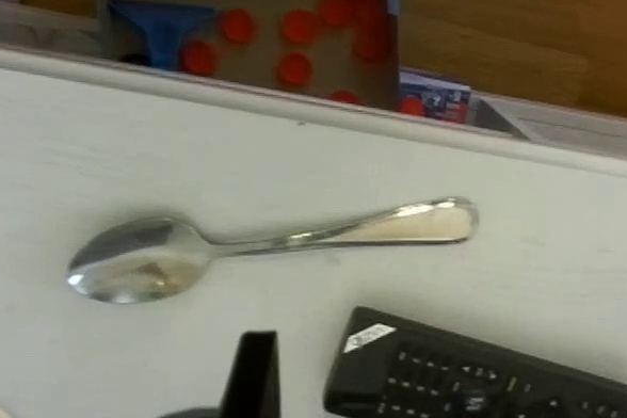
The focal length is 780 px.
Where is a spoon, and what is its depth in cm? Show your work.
Position in the image: (140, 260)
Endpoints: (67, 274), (464, 198)
Size in pixels = sqrt((464 - 67)^2 + (274 - 198)^2) = 404 px
Actual size ≈ 19.1 cm
Distance = focal length * actual size / size in pixels = 780 * 19.1 / 404 = 36.9 cm
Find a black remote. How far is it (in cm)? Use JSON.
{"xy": [492, 396], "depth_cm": 39.0}
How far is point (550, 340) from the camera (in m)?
0.407
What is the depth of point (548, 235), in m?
0.386
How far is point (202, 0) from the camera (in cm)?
81.8
